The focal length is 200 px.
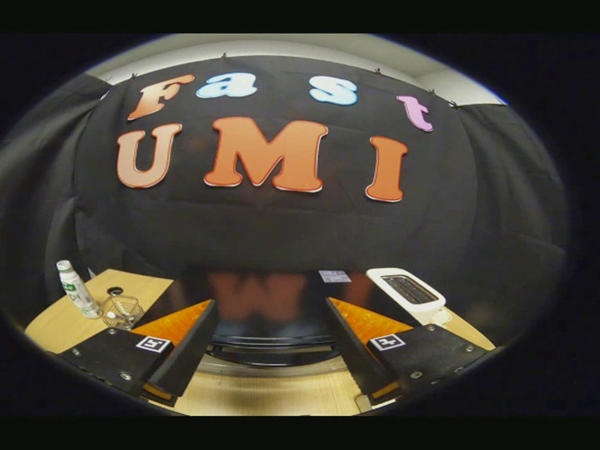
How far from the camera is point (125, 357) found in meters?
0.042

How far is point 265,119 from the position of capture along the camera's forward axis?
573 mm

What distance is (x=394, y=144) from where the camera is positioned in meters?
0.646

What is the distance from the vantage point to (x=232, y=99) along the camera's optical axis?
21.27 inches

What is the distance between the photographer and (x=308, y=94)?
1.872ft

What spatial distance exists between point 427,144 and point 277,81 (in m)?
0.639

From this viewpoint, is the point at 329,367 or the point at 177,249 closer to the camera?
the point at 329,367

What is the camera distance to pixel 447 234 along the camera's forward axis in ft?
2.471

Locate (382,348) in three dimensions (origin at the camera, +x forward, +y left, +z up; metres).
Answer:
(0.071, -0.040, -0.063)

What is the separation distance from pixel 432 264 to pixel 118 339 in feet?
3.318

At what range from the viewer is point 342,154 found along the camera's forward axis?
0.630 m

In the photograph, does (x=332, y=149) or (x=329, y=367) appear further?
(x=332, y=149)

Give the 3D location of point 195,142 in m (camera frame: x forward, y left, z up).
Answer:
(0.558, 0.332, 0.320)

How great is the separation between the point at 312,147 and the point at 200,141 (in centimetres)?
36.4

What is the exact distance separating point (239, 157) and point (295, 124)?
22.2 cm

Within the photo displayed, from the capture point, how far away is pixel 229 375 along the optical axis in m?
0.252

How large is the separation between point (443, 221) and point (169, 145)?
112.6 centimetres

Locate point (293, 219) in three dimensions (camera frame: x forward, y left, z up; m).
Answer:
(0.654, 0.020, 0.020)

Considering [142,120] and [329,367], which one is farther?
[142,120]

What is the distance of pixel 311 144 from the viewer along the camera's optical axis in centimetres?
60.9

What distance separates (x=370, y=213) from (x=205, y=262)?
0.608 meters
